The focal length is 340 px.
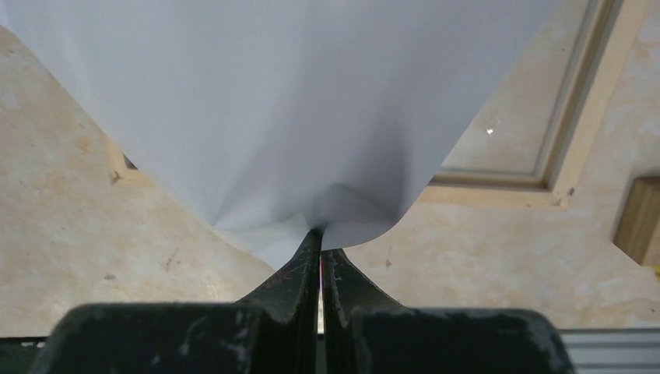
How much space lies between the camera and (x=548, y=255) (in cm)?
28.4

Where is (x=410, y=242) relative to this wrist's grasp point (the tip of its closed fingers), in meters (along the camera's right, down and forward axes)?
(0.072, 0.025, 0.135)

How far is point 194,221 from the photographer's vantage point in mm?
285

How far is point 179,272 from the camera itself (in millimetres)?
310

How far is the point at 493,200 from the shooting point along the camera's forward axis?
243mm

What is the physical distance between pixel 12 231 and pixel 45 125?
0.12 m

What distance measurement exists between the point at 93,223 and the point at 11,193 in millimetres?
69

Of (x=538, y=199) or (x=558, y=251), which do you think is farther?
(x=558, y=251)

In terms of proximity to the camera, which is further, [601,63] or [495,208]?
[495,208]

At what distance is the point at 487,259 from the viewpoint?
289 millimetres

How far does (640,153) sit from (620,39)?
0.10 metres

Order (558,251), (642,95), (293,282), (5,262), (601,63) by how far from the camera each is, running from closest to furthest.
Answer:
(293,282) < (601,63) < (642,95) < (558,251) < (5,262)

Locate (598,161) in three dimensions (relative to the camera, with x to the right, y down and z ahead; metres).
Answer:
(0.198, -0.020, 0.245)

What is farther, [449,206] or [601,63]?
[449,206]

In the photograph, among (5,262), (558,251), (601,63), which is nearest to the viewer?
(601,63)

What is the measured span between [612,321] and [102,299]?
493 millimetres

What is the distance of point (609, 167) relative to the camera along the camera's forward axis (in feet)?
0.81

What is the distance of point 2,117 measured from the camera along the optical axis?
0.822ft

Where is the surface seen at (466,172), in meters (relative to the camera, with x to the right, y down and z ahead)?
(0.103, -0.013, 0.254)

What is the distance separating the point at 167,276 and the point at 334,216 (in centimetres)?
23.4

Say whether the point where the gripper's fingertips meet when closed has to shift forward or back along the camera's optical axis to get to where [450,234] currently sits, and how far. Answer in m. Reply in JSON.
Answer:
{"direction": "forward", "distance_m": 0.130}

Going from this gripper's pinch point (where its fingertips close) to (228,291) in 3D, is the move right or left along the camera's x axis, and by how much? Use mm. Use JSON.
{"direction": "left", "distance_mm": 93}

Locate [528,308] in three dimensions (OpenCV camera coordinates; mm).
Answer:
(185, 111, 311)

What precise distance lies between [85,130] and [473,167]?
29.5cm

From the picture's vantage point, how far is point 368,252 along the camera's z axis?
0.29 m

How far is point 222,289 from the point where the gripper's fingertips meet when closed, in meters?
0.21

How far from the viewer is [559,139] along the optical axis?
0.23m
